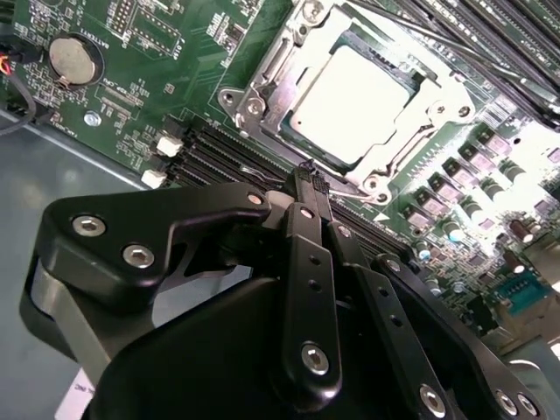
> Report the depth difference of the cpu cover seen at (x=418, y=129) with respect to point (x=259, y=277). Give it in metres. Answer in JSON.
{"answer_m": 0.069}
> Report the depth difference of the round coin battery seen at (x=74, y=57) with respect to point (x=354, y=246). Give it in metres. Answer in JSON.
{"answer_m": 0.032}
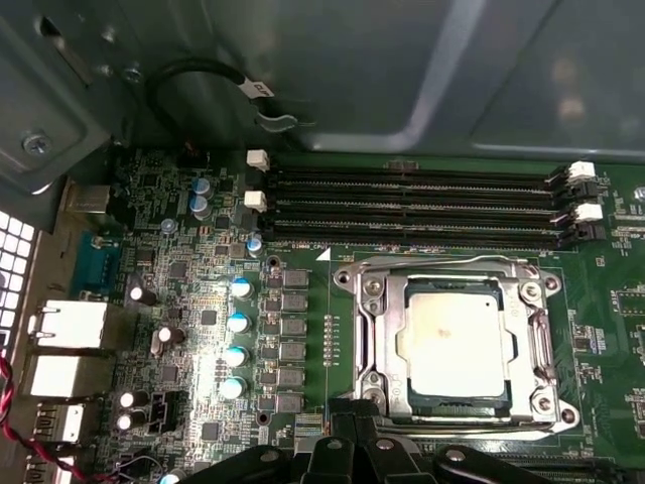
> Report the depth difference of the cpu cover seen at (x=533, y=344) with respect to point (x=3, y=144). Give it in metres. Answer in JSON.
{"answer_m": 0.051}
